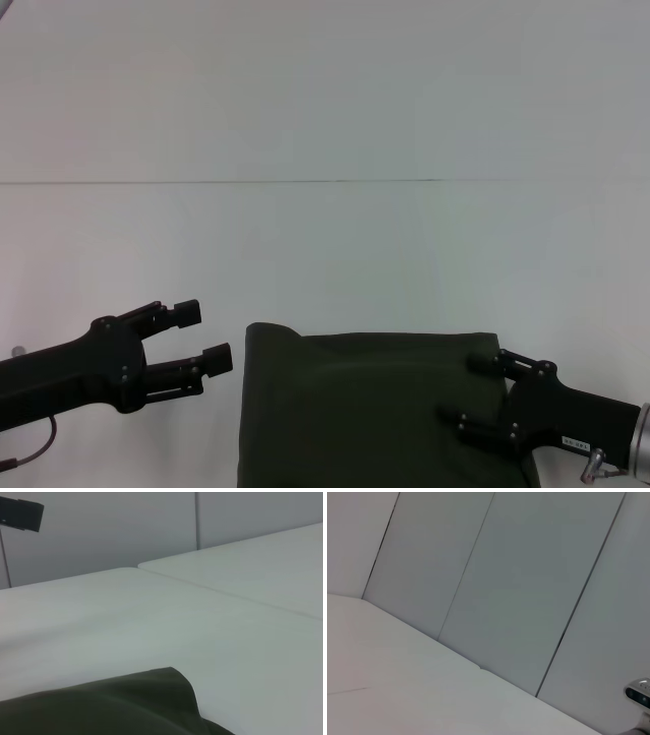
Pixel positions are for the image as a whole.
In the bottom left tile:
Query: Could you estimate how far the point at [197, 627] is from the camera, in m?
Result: approximately 0.552 m
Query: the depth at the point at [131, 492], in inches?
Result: approximately 37.2 in
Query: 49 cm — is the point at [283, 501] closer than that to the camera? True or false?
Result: false
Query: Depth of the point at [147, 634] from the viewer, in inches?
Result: approximately 21.3 in
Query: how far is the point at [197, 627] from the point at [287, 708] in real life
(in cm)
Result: approximately 20.8 cm
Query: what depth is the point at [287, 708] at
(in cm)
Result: approximately 36.1 cm
